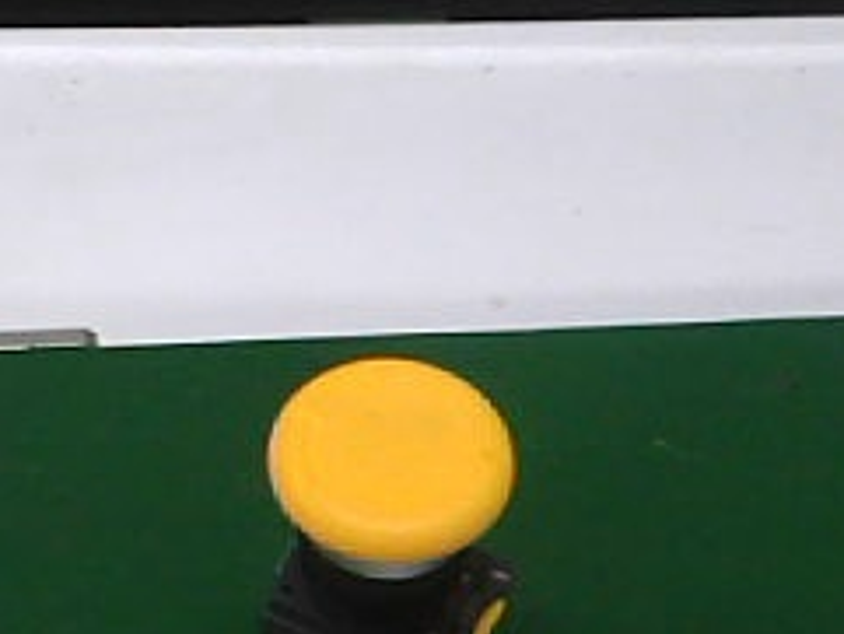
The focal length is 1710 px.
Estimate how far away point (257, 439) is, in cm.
36.1
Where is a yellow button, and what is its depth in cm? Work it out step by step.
Pixel: (386, 453)
Opposite edges: (267, 462), (513, 462)
Apparent size = 513 - 267 = 246 px
Physical size: about 3.8 cm
Distance from the camera = focal length * physical size / apparent size = 1710 * 3.8 / 246 = 26.4 cm
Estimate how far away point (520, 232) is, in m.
0.493
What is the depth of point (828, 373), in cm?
37.3
